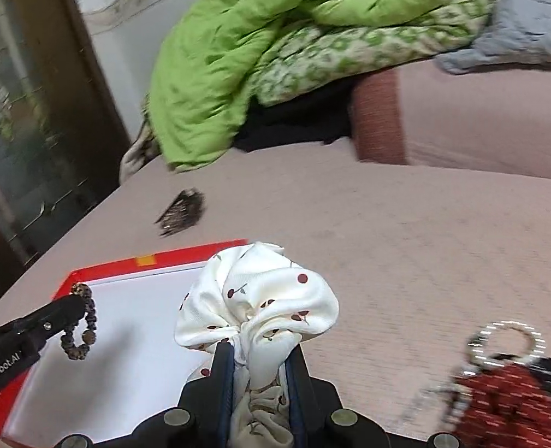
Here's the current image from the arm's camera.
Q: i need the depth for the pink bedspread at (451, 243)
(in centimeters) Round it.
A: 35
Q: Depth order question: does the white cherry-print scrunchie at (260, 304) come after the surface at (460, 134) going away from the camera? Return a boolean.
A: False
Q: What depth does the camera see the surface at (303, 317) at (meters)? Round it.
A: 0.11
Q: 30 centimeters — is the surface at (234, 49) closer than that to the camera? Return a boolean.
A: False
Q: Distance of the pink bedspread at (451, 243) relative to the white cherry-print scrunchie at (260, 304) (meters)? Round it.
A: 0.31
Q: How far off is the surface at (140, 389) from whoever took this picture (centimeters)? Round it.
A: 25
